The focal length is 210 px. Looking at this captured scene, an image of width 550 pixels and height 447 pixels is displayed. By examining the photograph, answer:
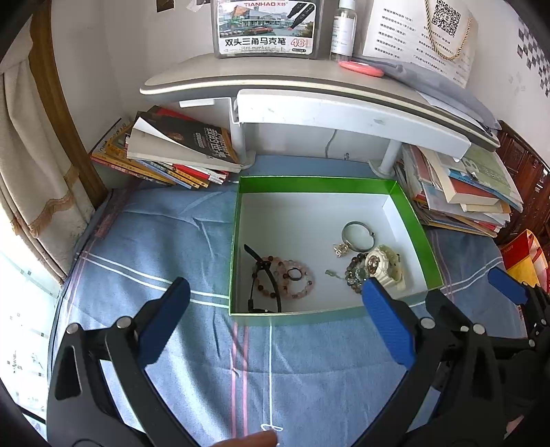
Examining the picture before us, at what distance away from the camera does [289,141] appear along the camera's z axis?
19.09 inches

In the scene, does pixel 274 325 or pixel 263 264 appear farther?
pixel 263 264

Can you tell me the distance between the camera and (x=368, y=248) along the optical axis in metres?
0.322

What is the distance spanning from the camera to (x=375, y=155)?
49.5 centimetres

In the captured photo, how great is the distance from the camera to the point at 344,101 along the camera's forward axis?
142 mm

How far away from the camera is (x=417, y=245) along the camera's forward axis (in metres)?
0.269

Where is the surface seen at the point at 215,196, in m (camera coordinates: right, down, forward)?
(-0.108, -0.040, 0.373)

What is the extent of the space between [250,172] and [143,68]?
0.358 meters

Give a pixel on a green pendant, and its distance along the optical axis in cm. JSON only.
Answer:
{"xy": [356, 273], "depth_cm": 28.3}

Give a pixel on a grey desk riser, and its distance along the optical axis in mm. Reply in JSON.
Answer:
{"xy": [311, 87], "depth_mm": 142}

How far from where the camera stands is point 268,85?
142mm

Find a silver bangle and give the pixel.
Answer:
(358, 236)

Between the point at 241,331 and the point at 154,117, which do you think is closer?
the point at 241,331

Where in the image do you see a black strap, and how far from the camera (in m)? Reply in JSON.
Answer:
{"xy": [275, 285], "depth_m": 0.270}

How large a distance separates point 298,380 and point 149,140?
40.5cm

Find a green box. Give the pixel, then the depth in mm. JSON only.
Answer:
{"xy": [413, 224], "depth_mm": 283}

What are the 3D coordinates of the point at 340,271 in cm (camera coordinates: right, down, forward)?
(9.8, 7.8, 29.6)

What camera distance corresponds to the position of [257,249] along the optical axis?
31.5 cm

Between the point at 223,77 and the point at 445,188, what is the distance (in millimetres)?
351

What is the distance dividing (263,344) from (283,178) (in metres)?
0.235

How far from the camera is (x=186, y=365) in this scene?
7.95 inches

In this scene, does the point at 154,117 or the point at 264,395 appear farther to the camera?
the point at 154,117

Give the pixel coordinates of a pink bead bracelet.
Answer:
(292, 280)
